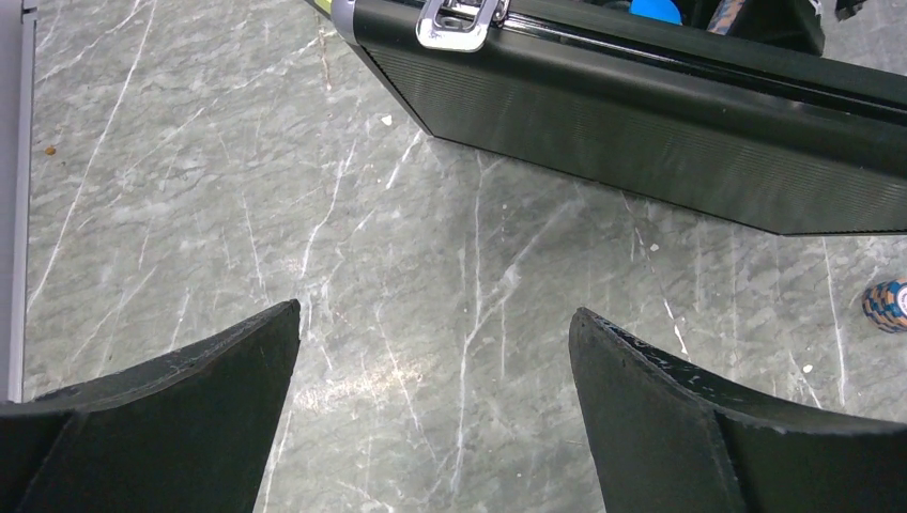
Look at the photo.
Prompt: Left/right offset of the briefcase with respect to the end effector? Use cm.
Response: Right: 9.2cm.

